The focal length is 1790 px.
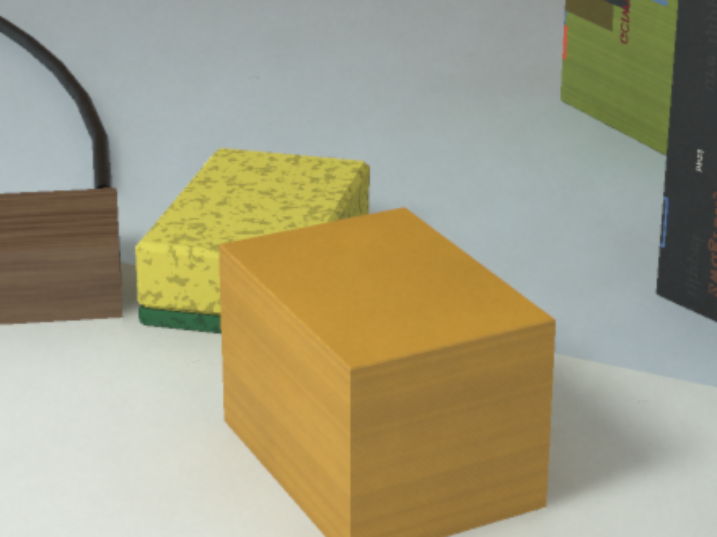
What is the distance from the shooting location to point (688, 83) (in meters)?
0.557

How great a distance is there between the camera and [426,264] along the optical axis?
48.1 centimetres

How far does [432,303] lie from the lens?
1.508 ft

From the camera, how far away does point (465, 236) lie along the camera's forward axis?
63.8 centimetres

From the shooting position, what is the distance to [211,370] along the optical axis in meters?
0.545

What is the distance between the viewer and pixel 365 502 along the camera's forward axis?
0.446 metres

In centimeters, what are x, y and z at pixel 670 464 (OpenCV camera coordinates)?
(8.6, 5.4, 49.6)

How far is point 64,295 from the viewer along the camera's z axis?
57.1 centimetres

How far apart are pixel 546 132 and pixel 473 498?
11.69 inches

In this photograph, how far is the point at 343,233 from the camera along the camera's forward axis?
499 millimetres

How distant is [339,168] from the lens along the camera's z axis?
2.022ft

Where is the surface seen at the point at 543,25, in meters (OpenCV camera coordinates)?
(0.090, -0.118, 0.864)

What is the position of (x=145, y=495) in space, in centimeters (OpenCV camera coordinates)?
(-5.7, 6.1, 48.2)
